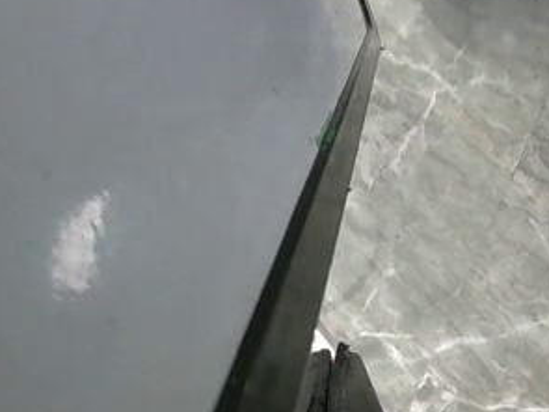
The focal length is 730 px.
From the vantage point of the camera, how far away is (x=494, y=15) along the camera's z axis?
18.0 cm

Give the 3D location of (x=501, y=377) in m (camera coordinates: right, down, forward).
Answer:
(0.081, 0.061, 0.251)

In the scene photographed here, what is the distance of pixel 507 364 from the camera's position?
244 millimetres

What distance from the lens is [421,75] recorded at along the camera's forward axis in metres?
0.216

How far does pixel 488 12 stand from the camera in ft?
0.593

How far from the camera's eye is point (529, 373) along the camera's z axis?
235mm

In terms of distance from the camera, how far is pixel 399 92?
0.753 feet

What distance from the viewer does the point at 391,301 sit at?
11.82 inches

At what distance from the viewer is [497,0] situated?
17.7 centimetres

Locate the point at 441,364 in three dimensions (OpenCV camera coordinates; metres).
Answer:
(0.068, 0.064, 0.286)

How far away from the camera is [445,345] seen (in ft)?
0.909
